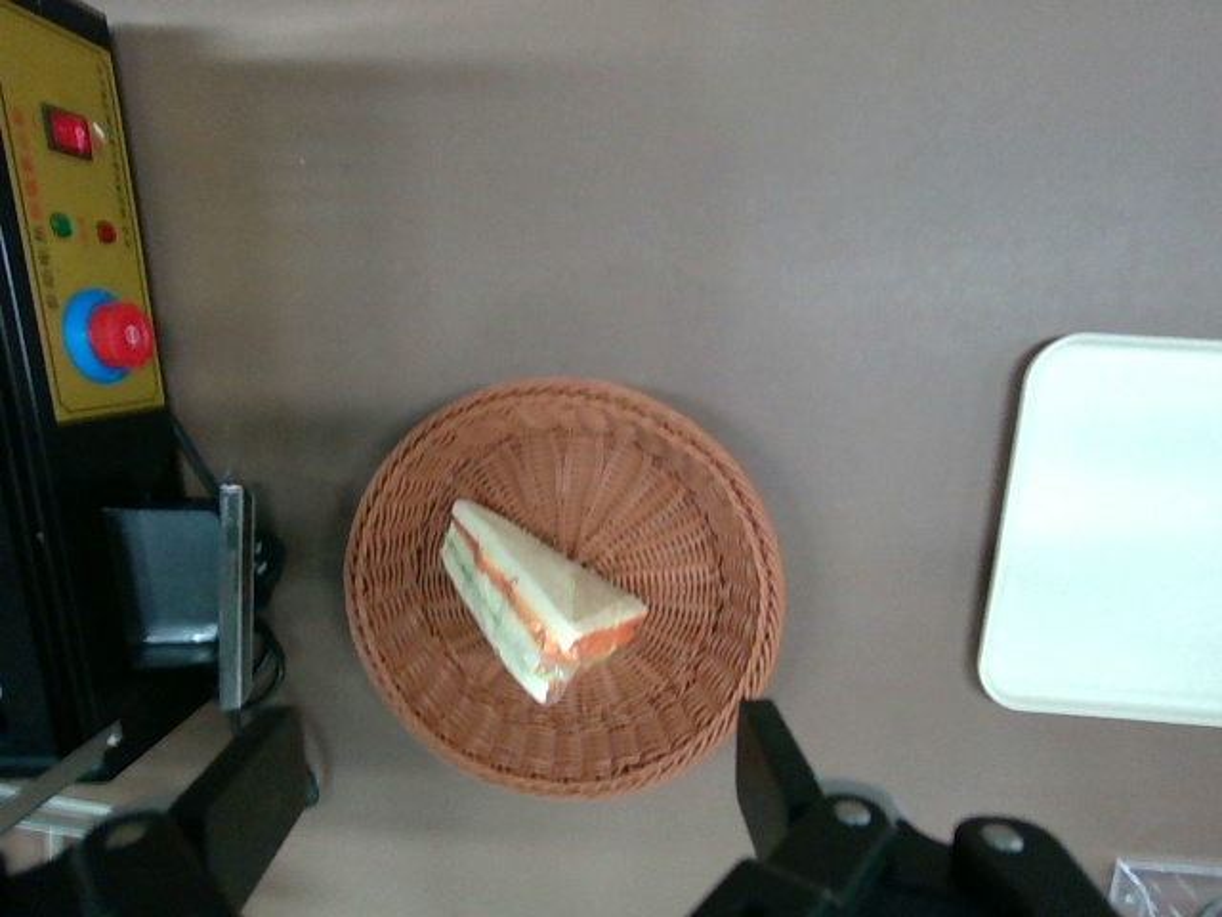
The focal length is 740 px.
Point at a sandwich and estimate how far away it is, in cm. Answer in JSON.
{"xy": [541, 602], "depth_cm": 43.2}
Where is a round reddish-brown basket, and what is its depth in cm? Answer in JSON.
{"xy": [669, 497], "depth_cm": 51.2}
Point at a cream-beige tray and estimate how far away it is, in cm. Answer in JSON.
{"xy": [1117, 535], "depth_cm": 50.5}
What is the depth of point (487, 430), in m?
0.493
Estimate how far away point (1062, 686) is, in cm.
52.8
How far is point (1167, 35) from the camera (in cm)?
44.7
